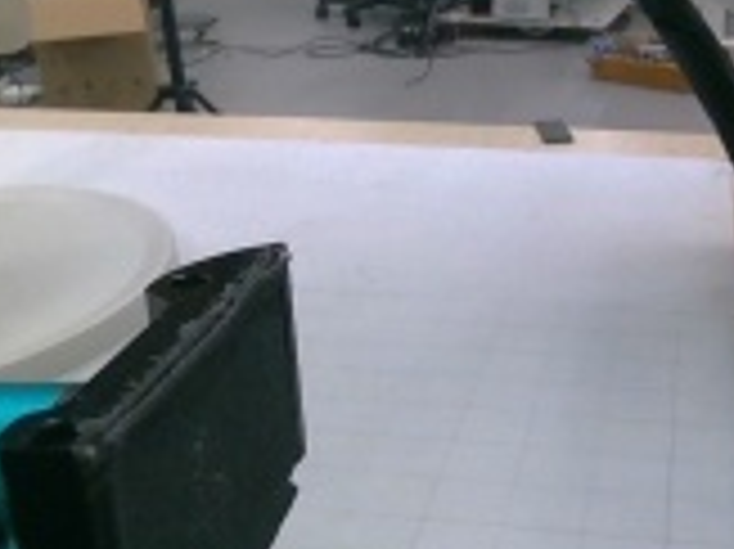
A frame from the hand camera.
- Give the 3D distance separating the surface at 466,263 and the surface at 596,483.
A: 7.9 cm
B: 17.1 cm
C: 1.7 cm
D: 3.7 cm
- B
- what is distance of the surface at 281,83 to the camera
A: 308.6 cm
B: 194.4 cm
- A
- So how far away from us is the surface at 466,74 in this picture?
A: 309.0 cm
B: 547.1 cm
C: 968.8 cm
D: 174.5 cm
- A
